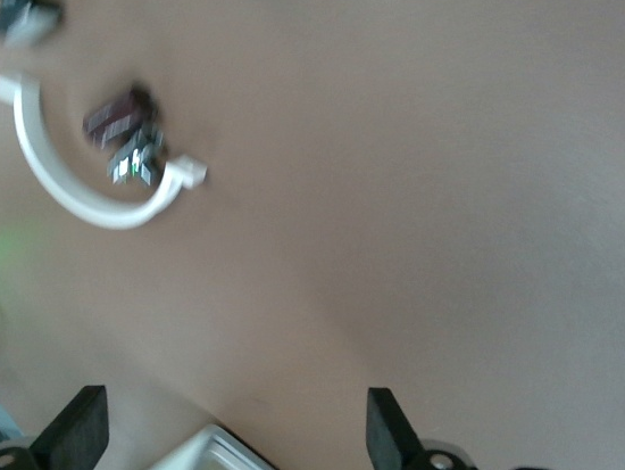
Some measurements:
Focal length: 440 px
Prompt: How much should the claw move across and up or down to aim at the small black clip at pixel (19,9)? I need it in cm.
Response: Left 17.2cm; up 22.2cm.

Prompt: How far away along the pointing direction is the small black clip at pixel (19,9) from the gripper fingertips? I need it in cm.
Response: ~18.0cm.

